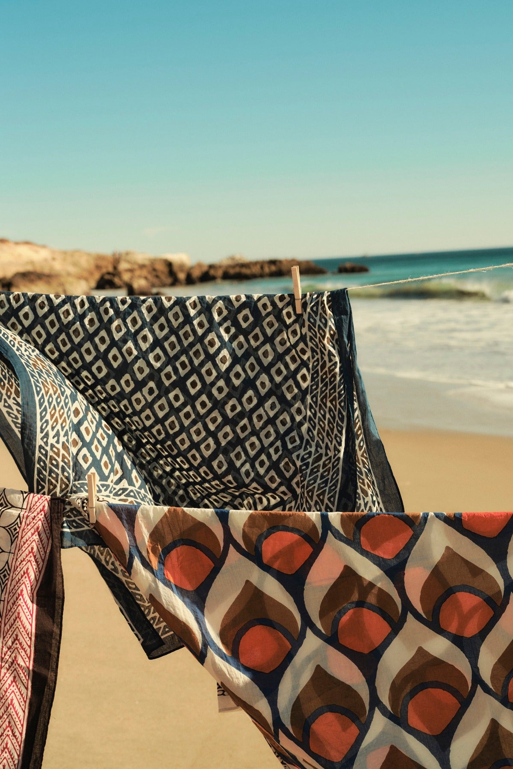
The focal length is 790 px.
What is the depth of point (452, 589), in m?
1.014
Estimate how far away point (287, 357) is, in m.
1.405
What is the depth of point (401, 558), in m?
1.020
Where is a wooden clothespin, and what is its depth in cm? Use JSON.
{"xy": [91, 496], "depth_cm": 107.8}
